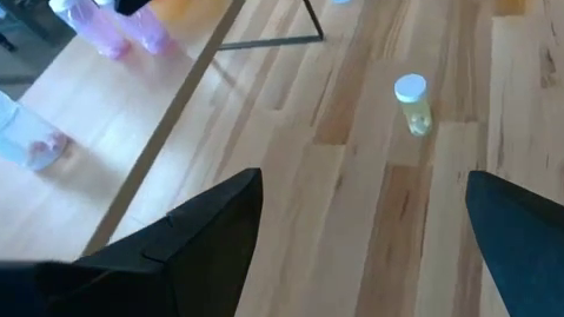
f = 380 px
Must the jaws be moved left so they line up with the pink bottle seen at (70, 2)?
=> Yes
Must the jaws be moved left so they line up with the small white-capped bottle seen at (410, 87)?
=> No
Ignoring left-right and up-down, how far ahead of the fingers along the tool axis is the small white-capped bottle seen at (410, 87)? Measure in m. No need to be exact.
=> 0.21 meters
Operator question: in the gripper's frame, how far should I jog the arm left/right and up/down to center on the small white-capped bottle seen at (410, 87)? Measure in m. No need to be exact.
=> 0.05 meters to the right, then 0.03 meters down
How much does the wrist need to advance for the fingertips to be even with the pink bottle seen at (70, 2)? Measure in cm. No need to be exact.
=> 22 centimeters
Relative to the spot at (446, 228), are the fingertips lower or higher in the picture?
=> Higher
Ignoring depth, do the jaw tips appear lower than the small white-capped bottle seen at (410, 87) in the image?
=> Yes
